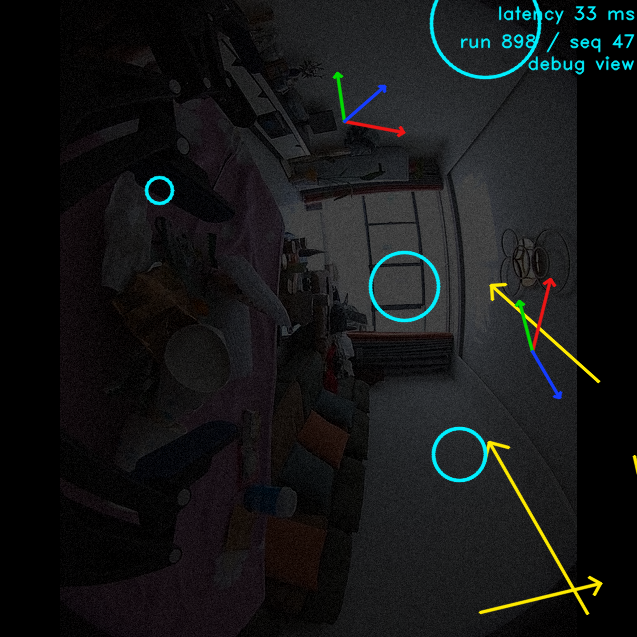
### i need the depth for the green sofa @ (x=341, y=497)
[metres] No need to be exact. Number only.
1.3

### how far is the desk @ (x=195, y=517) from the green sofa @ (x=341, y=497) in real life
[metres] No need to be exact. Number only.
1.4

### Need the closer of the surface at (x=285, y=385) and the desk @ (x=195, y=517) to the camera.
desk @ (x=195, y=517)

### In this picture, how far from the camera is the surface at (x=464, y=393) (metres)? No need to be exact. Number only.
2.7

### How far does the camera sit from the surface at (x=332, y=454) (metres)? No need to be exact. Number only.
1.5

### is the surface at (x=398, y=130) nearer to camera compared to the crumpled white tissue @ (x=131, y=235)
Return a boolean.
false

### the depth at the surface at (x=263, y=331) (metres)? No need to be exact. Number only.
0.4

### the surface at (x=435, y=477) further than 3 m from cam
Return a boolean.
false

